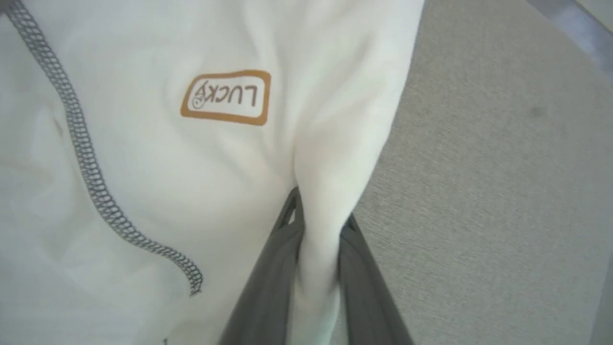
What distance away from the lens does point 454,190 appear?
0.147 metres

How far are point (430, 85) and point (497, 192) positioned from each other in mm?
86

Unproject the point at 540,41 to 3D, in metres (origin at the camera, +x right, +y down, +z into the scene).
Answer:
(0.213, -0.119, 0.200)

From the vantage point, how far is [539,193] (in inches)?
6.60

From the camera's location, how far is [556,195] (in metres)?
0.172

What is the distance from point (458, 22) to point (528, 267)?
0.183 metres

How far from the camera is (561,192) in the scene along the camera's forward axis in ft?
0.570

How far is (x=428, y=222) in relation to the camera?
0.139 meters

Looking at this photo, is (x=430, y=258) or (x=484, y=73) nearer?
(x=430, y=258)

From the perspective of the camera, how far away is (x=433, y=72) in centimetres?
15.6

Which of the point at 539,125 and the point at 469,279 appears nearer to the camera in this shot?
the point at 469,279

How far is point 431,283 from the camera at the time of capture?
0.440ft

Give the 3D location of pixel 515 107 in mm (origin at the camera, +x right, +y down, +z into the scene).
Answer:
(161, -50, 174)

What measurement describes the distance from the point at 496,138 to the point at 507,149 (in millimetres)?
13

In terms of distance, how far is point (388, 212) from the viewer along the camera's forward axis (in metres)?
0.133

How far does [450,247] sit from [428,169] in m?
0.049
